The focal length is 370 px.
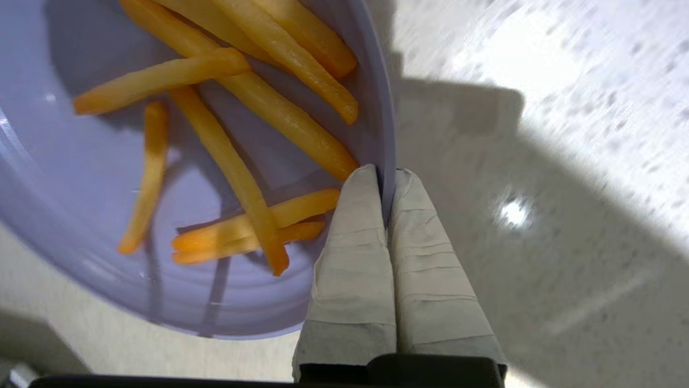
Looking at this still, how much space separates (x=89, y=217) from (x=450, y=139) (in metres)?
0.185

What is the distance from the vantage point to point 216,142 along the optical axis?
15.6 cm

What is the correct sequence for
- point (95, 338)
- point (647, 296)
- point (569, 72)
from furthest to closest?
point (95, 338)
point (647, 296)
point (569, 72)

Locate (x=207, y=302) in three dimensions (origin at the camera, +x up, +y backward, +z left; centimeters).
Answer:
(-6.0, -20.2, 7.6)

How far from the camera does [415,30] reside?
12.0 centimetres

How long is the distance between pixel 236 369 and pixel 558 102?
0.227 m

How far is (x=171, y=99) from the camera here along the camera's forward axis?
0.162m

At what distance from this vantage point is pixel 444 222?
155 millimetres

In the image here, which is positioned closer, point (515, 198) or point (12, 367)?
point (515, 198)

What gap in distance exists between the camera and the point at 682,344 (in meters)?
0.166

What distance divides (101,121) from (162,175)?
0.036m

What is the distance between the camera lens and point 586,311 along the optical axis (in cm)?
16.5

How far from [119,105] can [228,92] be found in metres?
0.050

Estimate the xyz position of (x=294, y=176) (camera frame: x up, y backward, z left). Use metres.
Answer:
(0.008, -0.163, 0.022)

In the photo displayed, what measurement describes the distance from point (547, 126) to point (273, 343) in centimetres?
18.2

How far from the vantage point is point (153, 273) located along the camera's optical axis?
20.4cm

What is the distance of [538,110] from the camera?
0.126 meters

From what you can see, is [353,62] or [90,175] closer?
[353,62]

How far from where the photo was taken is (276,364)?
22.1 cm

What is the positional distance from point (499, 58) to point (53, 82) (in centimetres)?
18.9

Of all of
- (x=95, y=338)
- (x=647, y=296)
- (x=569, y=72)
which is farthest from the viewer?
(x=95, y=338)

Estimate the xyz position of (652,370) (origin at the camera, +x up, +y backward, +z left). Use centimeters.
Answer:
(-8.7, -17.7, -15.1)

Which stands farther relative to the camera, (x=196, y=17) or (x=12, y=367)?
(x=12, y=367)
